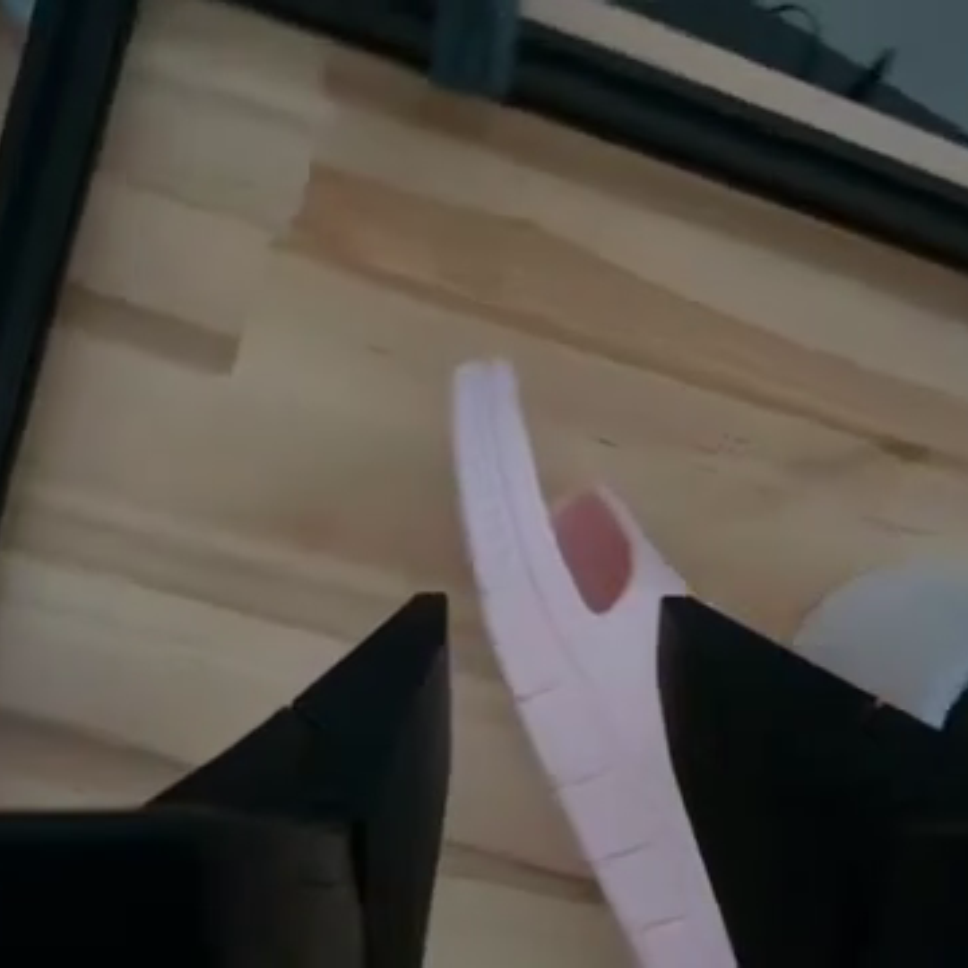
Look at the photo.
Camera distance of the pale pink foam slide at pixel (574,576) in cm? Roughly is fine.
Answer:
20 cm
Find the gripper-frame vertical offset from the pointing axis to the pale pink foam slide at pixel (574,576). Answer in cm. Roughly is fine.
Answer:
down by 3 cm
